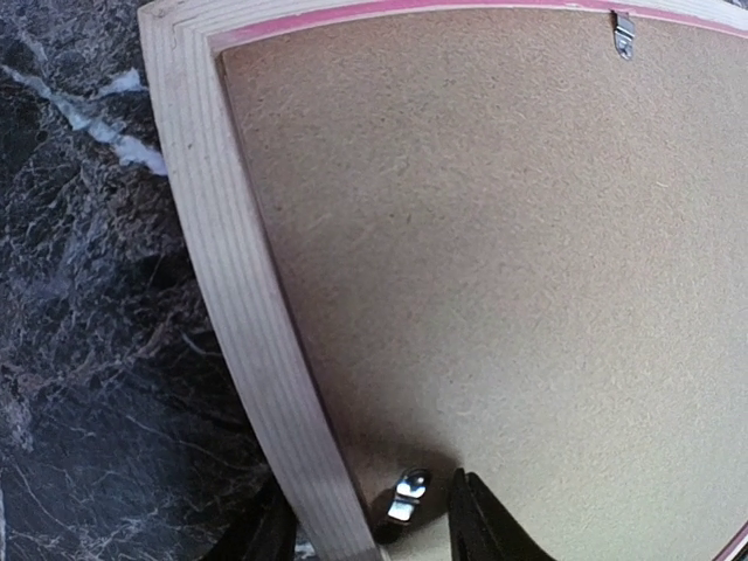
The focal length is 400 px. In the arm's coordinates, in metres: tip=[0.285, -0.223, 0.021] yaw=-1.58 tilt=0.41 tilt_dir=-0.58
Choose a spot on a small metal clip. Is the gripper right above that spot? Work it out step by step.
Small metal clip: at (624, 32)
Going straight down, the gripper lands at: (365, 477)
Offset right in the image ≈ 0.098 m
Offset up in the image ≈ 0.141 m
Image right, in the arm's axes = (cos(yaw), sin(yaw)) = (cos(-1.58), sin(-1.58)) = (-0.009, -1.000)
Image up, in the arm's axes = (-sin(yaw), cos(yaw)) = (1.000, -0.009)
Move = offset right × image right + offset up × image up = 0.098 × (-0.009, -1.000) + 0.141 × (1.000, -0.009) = (0.140, -0.099) m
Goal = tip + move = (0.285, -0.223) + (0.140, -0.099) = (0.425, -0.322) m
Length of the move = √(0.140² + (-0.099)²) = 0.171 m
Lined up (within 0.02 m)? 0.171 ≥ 0.02, so no
